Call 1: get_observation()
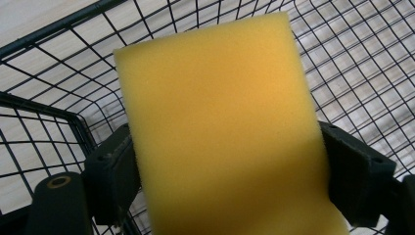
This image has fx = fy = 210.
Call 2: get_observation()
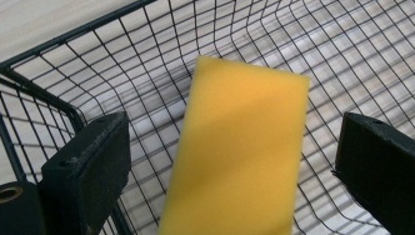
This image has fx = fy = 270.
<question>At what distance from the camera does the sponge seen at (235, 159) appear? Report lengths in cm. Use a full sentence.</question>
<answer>The sponge seen at (235, 159) appears at a camera distance of 14.9 cm.</answer>
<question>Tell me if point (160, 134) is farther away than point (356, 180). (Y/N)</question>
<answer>Y</answer>
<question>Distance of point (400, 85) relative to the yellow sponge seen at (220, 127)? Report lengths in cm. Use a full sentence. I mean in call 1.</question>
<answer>A straight line from the yellow sponge seen at (220, 127) to point (400, 85) would be 15.5 cm long.</answer>
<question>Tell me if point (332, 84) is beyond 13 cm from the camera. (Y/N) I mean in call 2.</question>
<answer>Y</answer>
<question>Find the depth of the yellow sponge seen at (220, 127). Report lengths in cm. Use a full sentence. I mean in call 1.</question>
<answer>The yellow sponge seen at (220, 127) sits 7.6 cm from the camera.</answer>
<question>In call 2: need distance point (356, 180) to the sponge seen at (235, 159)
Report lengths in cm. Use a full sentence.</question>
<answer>As the crow flies, point (356, 180) to the sponge seen at (235, 159) is 7.0 cm.</answer>
